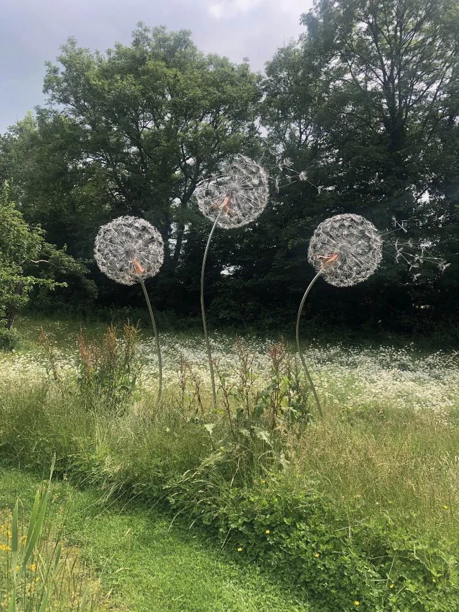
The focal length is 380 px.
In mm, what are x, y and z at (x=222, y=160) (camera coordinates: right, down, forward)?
(-298, -6571, 17297)

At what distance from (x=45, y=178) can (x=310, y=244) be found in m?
16.7

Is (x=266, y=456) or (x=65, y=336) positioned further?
(x=65, y=336)

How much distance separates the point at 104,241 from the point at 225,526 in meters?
4.49

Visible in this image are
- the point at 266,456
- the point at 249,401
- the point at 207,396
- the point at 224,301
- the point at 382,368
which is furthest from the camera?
the point at 224,301

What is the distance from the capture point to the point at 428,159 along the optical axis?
12844 millimetres

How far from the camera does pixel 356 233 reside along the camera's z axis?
4934 millimetres

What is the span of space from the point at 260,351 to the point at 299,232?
19.0ft

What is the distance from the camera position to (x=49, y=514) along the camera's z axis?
3074mm

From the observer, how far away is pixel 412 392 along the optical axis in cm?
638

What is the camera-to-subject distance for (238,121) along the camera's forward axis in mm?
18078

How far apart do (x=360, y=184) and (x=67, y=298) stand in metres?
14.3

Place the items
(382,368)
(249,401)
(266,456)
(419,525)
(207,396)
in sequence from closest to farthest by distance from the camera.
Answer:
(419,525) < (266,456) < (249,401) < (207,396) < (382,368)

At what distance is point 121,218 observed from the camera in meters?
6.12

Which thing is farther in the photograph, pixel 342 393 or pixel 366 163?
pixel 366 163

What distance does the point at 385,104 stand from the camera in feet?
48.3

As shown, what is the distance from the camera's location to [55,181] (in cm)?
1833

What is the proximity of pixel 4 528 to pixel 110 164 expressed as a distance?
705 inches

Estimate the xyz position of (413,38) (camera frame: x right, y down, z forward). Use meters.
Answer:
(6.91, -10.02, 14.38)

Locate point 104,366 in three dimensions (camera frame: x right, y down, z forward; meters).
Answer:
(-1.62, 0.79, 4.97)

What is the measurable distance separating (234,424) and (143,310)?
1496 cm

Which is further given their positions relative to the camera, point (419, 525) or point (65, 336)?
point (65, 336)

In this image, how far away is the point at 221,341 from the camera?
42.1ft
